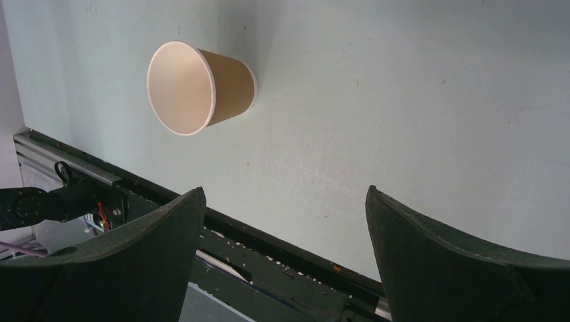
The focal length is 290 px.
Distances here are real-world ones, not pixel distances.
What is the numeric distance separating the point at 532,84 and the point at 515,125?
0.108ft

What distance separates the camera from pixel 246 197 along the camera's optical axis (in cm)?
38.9

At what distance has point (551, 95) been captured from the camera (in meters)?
0.22

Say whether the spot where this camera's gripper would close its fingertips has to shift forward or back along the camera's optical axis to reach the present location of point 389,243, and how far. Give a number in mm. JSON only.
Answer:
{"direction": "back", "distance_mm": 35}

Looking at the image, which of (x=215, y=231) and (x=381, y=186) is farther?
(x=215, y=231)

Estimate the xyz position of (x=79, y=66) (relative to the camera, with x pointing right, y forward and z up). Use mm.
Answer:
(-358, 493, 164)

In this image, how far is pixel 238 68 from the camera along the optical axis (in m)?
0.31

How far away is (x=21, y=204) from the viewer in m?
0.44

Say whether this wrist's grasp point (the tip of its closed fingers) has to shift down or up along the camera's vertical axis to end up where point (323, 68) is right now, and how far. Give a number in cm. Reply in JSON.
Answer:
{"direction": "up", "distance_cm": 11.3}

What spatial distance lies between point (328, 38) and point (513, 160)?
0.651 ft

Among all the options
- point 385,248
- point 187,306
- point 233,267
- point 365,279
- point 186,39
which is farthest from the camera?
point 187,306

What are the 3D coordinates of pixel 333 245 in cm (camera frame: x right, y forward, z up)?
(5.4, 34.4, -10.1)

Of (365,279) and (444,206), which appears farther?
(365,279)

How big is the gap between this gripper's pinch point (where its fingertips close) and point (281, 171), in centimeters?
20.3

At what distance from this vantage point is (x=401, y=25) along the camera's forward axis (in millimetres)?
256

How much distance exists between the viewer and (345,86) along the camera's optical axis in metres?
0.29

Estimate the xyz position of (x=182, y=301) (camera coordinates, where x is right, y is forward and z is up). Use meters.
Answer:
(-0.043, 0.118, -0.057)

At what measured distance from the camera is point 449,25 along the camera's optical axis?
0.785 ft

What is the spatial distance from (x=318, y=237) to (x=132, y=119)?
0.34 metres

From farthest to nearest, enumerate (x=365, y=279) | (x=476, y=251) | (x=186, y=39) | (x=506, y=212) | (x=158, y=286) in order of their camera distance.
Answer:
(x=186, y=39) → (x=365, y=279) → (x=506, y=212) → (x=158, y=286) → (x=476, y=251)

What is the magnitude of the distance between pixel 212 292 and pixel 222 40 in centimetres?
37.8

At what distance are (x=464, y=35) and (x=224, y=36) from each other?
25.0 centimetres

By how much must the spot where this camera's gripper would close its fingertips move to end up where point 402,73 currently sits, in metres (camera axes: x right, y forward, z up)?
(0.107, 0.115, 0.097)

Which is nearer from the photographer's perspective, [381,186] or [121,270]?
[121,270]

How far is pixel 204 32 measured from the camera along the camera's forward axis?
356 millimetres

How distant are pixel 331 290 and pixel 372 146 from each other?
0.19m

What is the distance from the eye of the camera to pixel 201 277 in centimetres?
46.8
